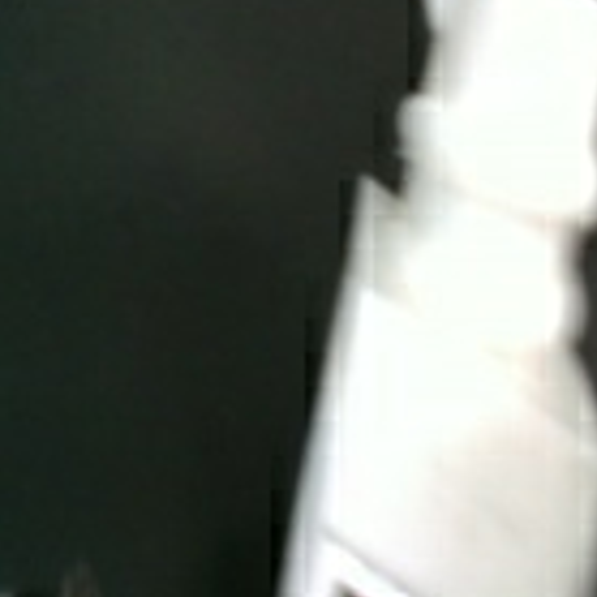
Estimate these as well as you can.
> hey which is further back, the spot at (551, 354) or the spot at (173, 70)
The spot at (173, 70).
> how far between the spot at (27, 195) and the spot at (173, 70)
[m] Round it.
Roughly 0.03 meters.
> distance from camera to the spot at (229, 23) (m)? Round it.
Roughly 0.10 meters.
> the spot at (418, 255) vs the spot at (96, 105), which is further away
The spot at (96, 105).
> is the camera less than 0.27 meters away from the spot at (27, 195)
Yes.
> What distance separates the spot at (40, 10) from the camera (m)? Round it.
Roughly 0.11 meters.
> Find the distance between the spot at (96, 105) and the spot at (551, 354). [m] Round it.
Roughly 0.07 meters.
